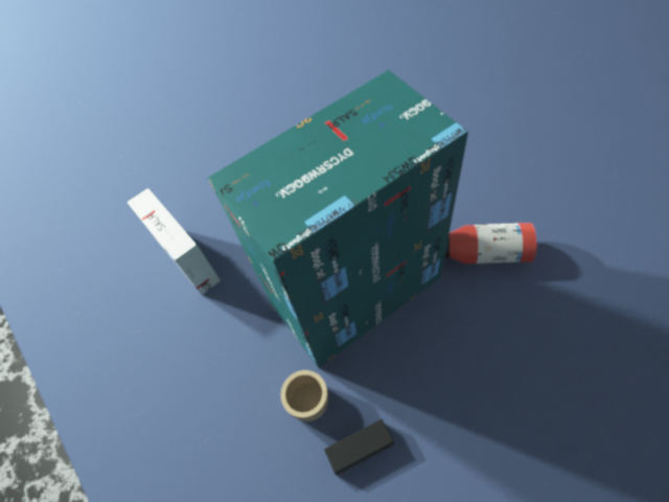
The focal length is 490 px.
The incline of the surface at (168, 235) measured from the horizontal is 0°.
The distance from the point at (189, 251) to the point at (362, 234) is 0.23 meters.
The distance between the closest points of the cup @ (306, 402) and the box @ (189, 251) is 0.16 meters.
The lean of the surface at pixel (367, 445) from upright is 90°.
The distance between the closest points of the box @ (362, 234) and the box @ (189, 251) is 0.08 meters.
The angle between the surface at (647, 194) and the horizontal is 0°.
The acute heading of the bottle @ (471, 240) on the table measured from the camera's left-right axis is 1°.
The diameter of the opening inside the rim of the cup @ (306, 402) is 0.04 meters.
